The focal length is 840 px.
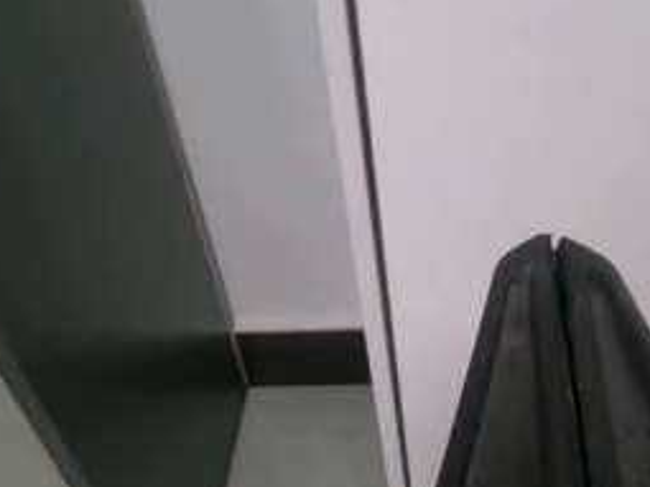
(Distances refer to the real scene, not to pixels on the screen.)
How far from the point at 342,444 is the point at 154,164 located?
0.331 m

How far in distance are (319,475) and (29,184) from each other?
0.423 metres

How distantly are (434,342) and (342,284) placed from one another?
13.55 inches

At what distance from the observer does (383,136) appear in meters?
0.392

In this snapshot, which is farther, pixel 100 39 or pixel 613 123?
pixel 100 39

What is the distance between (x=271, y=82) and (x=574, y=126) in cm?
37.1

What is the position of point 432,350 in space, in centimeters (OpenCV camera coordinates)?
(6.3, 6.3, 48.6)

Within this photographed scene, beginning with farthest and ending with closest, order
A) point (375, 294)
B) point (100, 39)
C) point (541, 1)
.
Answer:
point (100, 39), point (375, 294), point (541, 1)

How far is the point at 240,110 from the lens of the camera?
28.32 inches

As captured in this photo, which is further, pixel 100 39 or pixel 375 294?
pixel 100 39

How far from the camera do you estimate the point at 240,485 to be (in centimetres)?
82.0

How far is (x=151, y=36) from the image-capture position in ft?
2.273

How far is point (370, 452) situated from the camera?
0.823m

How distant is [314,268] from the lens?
820 mm

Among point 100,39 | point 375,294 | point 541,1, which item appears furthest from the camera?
point 100,39

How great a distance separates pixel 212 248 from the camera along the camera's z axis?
0.819 m

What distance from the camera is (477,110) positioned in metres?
0.373

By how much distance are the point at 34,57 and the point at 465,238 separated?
0.275 meters

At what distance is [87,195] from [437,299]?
0.256 m

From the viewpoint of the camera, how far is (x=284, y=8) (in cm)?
65.6

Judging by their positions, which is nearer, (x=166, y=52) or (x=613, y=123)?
(x=613, y=123)

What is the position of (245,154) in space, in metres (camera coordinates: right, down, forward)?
(-0.064, -0.075, 0.747)

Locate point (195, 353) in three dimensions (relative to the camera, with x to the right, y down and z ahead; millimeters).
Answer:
(-111, 98, 767)
